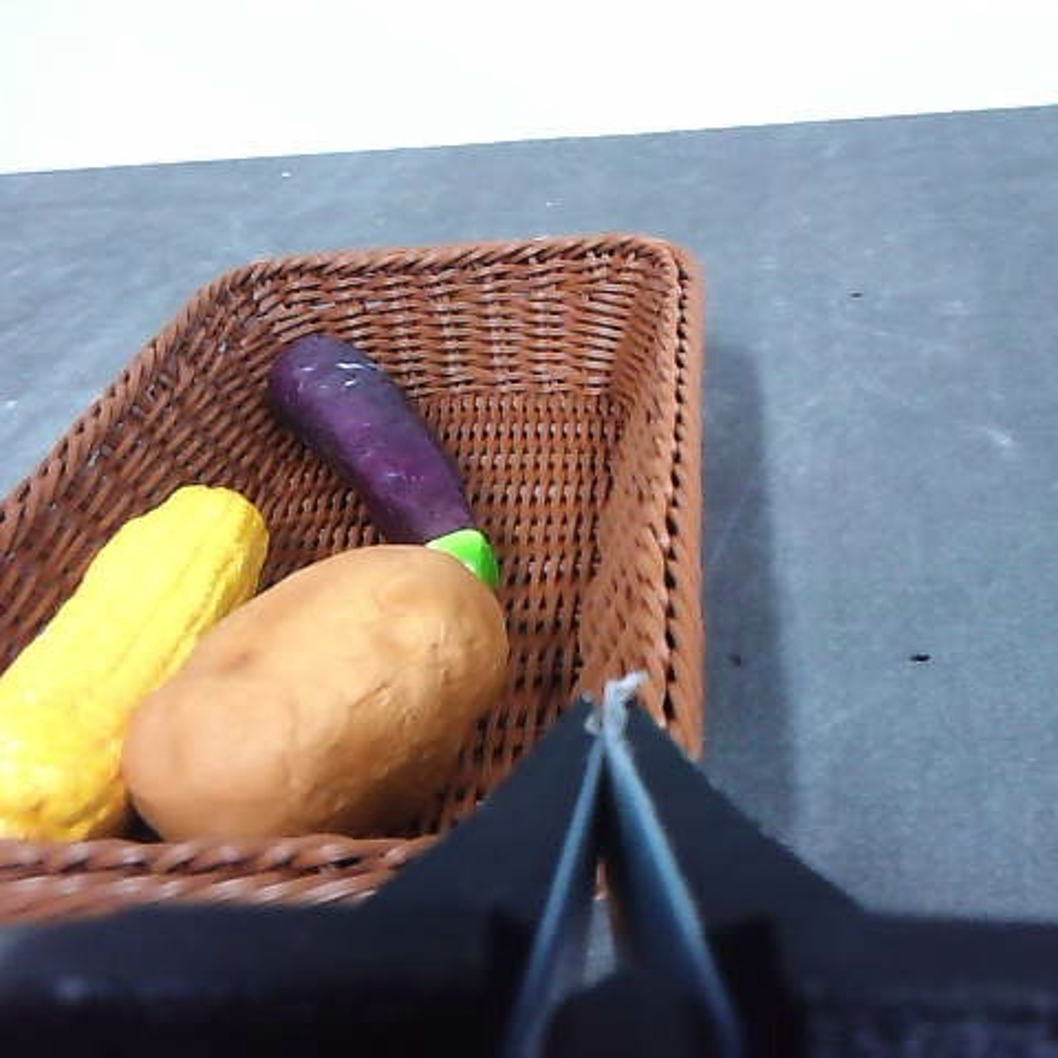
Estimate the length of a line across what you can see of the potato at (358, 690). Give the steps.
True size ≈ 7.6 cm
Edges: (151, 695), (501, 687)
Size in pixels = √((501 - 151)² + (695 - 687)²) = 350 px
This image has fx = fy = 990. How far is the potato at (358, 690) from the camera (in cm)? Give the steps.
Distance from the camera = focal length × true size / size in pixels = 990 × 7.6 / 350 = 21.5 cm
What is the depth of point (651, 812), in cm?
9.5
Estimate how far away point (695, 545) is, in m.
0.243
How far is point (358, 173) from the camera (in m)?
0.688
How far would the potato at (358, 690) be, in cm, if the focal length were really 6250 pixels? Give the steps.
Distance from the camera = focal length × true size / size in pixels = 6250 × 7.6 / 350 = 135.7 cm
